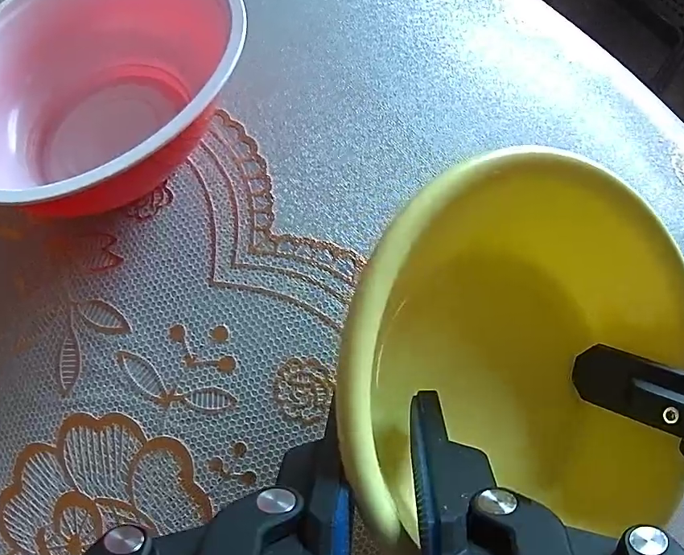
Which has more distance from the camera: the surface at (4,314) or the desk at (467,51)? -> The desk at (467,51).
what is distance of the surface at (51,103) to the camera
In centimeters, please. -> 17.0 centimeters.
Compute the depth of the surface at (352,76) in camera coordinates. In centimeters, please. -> 20.2 centimeters.
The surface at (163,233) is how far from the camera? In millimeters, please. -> 169 millimeters.
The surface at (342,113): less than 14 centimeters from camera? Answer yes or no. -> No.
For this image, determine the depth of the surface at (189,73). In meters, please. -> 0.174 meters.
